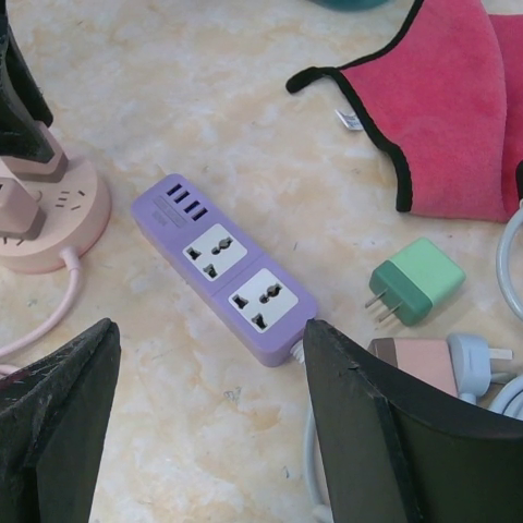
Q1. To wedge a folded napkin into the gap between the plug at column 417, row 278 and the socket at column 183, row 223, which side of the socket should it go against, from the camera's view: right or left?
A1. right

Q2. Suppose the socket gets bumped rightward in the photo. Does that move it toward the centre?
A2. yes

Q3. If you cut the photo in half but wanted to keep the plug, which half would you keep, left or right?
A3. right

